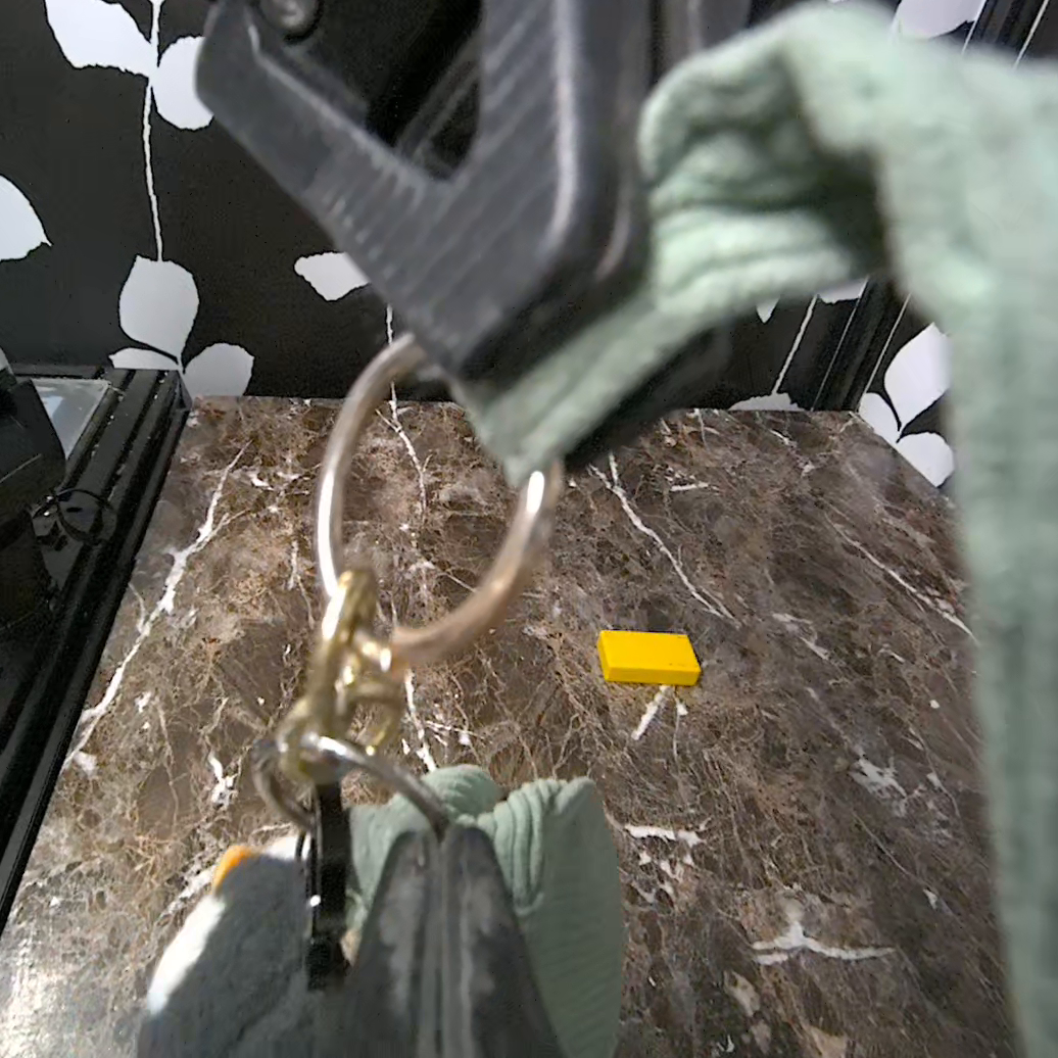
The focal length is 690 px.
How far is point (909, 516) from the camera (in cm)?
60.5
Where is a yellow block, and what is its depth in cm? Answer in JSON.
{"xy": [635, 656], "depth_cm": 43.8}
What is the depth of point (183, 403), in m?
0.685
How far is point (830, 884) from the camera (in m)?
0.349
